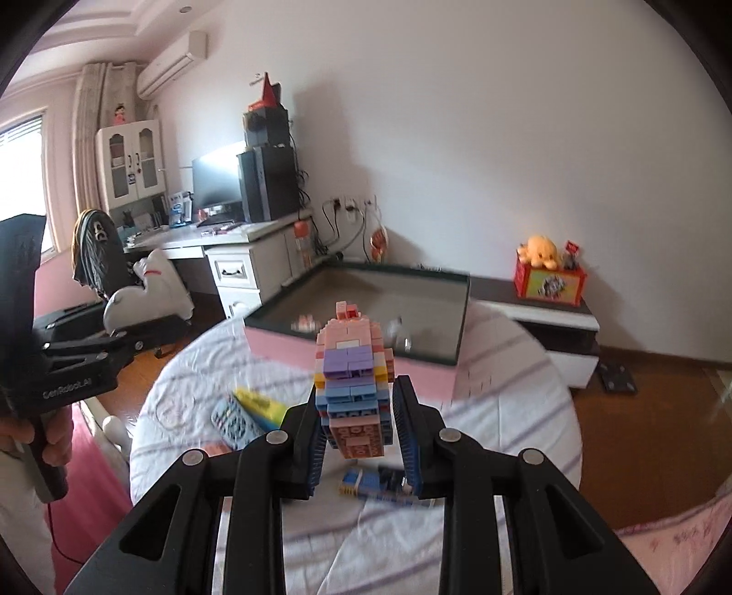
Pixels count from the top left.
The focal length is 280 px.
Q1. Point column 461, row 384 or point column 157, row 204: which one is nearer the camera?
A1. Looking at point column 461, row 384 and point column 157, row 204, what sits nearer the lens is point column 461, row 384.

Q2. Give me the range from the camera to point column 505, row 441.
A2. From the viewpoint of this photo, point column 505, row 441 is 0.23 m away.

Q3. From where this photo was taken, how far away is point column 200, row 316?
A3. From the lens, point column 200, row 316 is about 1.96 m away.

Q4. How far off is point column 508, row 244 from whoever took this picture?
A4. Measured from the camera, point column 508, row 244 is 1.22 m away.

Q5. Distance, point column 508, row 244 to point column 157, row 204?
A5. A string stretched from point column 508, row 244 to point column 157, row 204 would measure 2.66 m.

Q6. Tell me how far it is between point column 376, row 196 and point column 461, row 384.
A6. Measured in 3D, the distance from point column 376, row 196 to point column 461, row 384 is 1.25 m.

Q7. Distance from camera: which is greater, point column 577, row 319 or point column 376, row 196?
A7. Between point column 577, row 319 and point column 376, row 196, the object deeper in the scene is point column 376, row 196.

